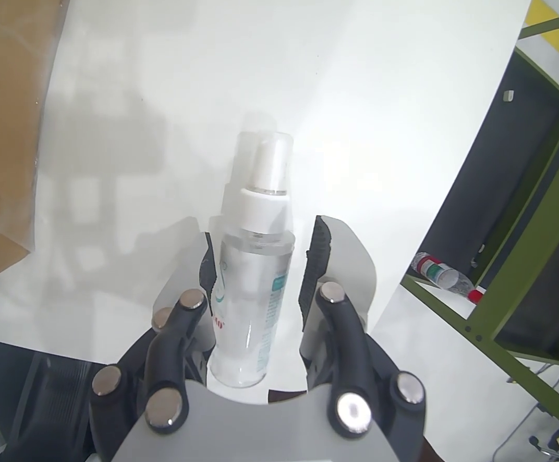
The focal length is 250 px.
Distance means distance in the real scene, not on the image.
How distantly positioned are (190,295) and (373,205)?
0.123 metres

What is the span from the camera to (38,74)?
0.105m

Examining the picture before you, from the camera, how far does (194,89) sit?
12.6cm

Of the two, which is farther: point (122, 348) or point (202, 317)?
point (122, 348)

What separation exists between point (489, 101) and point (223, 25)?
0.526ft

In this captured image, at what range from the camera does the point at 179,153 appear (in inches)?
5.29

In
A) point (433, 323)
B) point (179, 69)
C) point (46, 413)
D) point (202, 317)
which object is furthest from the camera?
point (433, 323)

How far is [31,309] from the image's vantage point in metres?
0.148

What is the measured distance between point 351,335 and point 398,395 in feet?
0.061

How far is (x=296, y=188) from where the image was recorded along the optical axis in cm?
15.0

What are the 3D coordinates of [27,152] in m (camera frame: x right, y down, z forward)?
(-0.128, -0.040, 0.114)

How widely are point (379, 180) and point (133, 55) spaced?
0.487 feet

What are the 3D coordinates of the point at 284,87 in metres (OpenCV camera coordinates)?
(0.002, -0.075, 0.132)

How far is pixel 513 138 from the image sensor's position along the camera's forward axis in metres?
0.751

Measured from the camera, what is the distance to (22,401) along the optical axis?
1.531 feet

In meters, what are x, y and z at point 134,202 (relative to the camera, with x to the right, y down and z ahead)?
(-0.085, -0.016, 0.139)

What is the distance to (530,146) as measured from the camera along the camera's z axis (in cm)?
76.8

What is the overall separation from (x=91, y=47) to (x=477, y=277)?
1.098 metres

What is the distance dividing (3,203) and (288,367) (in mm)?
207

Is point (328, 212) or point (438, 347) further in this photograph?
point (438, 347)

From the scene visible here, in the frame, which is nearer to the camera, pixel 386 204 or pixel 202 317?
pixel 202 317

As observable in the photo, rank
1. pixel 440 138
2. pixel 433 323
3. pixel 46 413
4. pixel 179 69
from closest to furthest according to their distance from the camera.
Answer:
pixel 179 69, pixel 440 138, pixel 46 413, pixel 433 323

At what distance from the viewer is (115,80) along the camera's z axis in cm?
11.8
